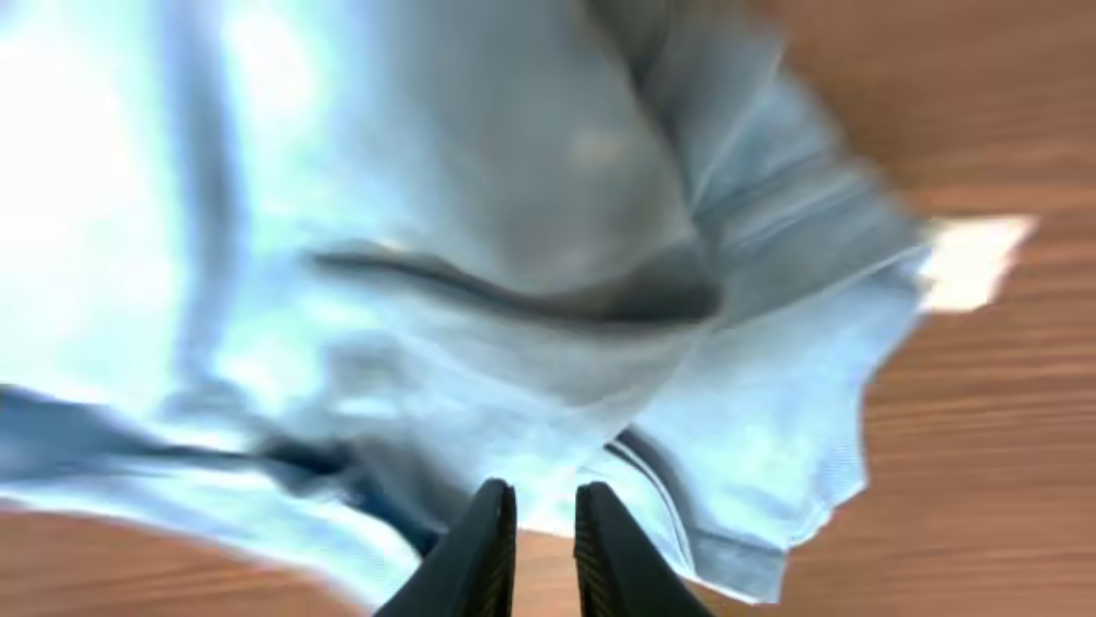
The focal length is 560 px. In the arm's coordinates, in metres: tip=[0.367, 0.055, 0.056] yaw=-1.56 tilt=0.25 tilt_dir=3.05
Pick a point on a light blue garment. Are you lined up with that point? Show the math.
Light blue garment: pixel (476, 239)
Spot straight below the gripper: (548, 333)
Offset right in the image ≈ -0.017 m
Offset up in the image ≈ 0.020 m
Image right, in the arm's axes = (cos(yaw), sin(yaw)) = (cos(-1.56), sin(-1.56)) = (0.011, -1.000)
Image up, in the arm's axes = (-sin(yaw), cos(yaw)) = (1.000, 0.011)
Move = offset right × image right + offset up × image up = -0.017 × (0.011, -1.000) + 0.020 × (1.000, 0.011) = (0.020, 0.017) m
Target = tip + move = (0.367, 0.055) + (0.020, 0.017) = (0.387, 0.072) m
Length of the move = √(0.020² + 0.017²) = 0.026 m
Lined up (within 0.02 m)? 0.026 ≥ 0.02, so no
